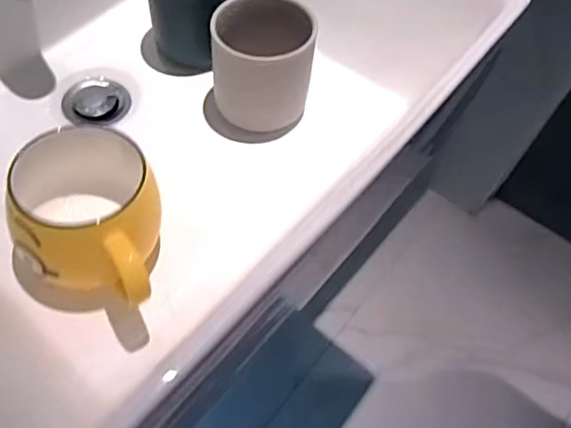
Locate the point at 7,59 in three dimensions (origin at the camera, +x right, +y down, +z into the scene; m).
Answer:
(-0.255, -0.142, 0.498)

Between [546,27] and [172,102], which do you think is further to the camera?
[546,27]

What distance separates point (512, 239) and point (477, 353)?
1.012 feet

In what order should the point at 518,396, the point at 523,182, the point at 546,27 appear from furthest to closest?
the point at 523,182 > the point at 518,396 > the point at 546,27

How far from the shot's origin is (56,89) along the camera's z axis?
0.514m

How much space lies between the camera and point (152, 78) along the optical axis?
0.536 m

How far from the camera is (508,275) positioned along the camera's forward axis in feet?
4.523

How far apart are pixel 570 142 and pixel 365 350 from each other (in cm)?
56.4

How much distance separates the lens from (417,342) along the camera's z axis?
4.173ft

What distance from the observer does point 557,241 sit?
145.3 cm

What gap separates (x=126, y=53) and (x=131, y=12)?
0.152 feet

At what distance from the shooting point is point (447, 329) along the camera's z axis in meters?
1.295

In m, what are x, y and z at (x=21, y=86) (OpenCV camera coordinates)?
(-0.245, -0.118, 0.507)

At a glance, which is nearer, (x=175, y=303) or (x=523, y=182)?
(x=175, y=303)

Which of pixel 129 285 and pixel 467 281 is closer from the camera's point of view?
pixel 129 285

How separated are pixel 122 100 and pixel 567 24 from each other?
33.07 inches

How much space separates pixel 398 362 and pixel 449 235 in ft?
1.096

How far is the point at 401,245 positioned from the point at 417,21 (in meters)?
0.883

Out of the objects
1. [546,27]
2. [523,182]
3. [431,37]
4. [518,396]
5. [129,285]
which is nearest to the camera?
[129,285]

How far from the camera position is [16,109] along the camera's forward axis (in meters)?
0.490

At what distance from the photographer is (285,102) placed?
0.503 meters

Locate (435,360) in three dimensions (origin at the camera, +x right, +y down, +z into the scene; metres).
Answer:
(0.297, 0.293, 1.262)

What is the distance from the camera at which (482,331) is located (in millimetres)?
1301
